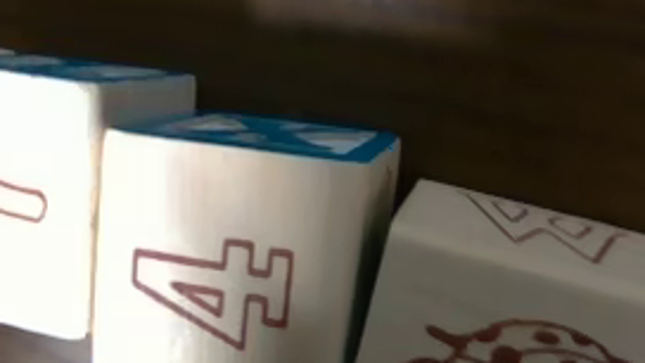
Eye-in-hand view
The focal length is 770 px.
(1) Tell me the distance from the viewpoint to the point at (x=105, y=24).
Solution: Its depth is about 11.0 centimetres.
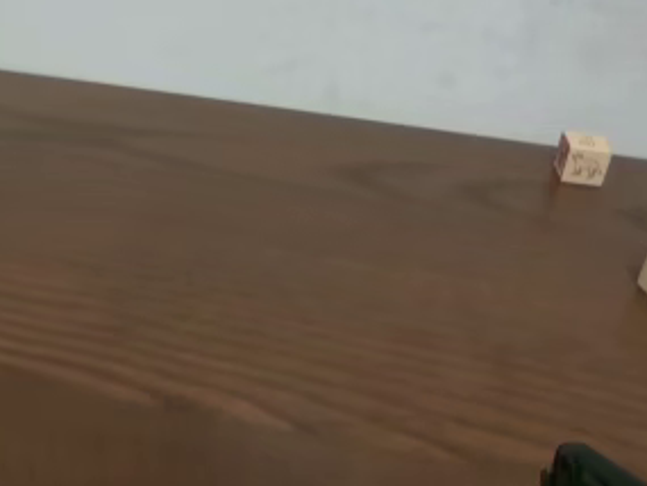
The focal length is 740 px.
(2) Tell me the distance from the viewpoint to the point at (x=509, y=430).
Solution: Its depth is about 33.7 centimetres.
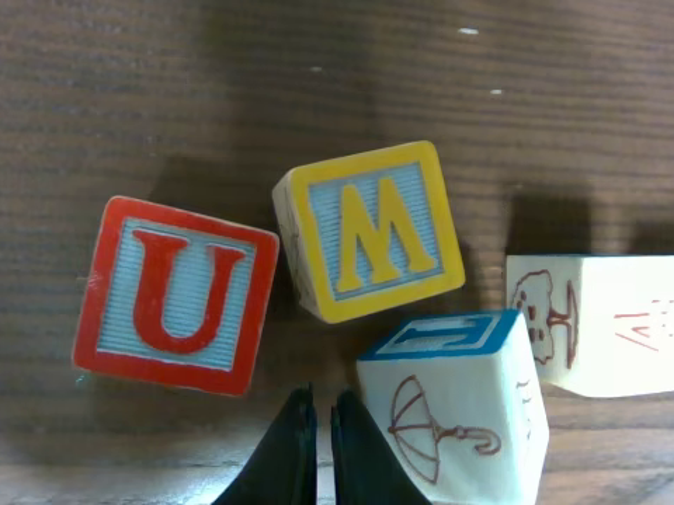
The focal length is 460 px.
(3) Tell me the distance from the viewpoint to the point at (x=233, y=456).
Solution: Its depth is about 11.1 centimetres.
